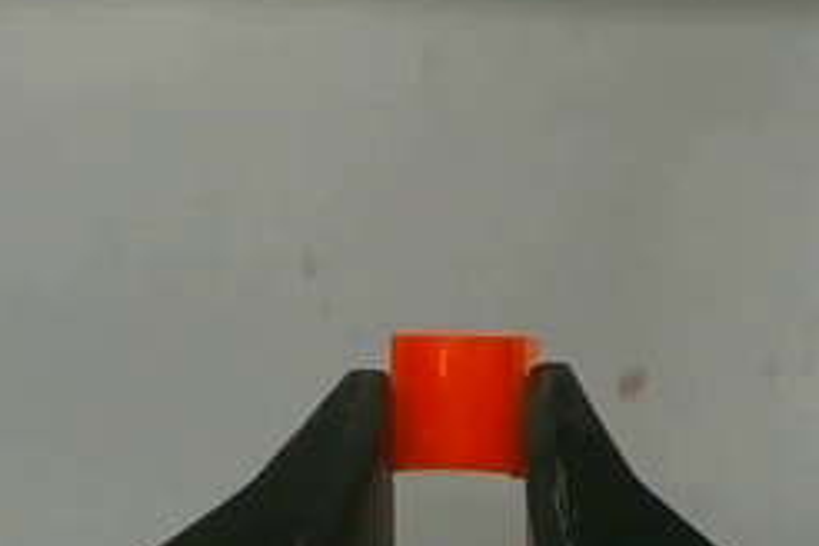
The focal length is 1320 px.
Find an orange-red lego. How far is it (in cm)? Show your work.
Position in the image: (454, 381)
Endpoints: (462, 466), (466, 336)
Apparent span = √((466 - 462)² + (466 - 336)²) = 130 px
Actual span ≈ 1.5 cm
Depth = focal length × actual span / apparent span = 1320 × 1.5 / 130 = 15.2 cm
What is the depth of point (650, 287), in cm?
24.0
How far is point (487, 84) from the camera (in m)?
0.26
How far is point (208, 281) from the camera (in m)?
0.27
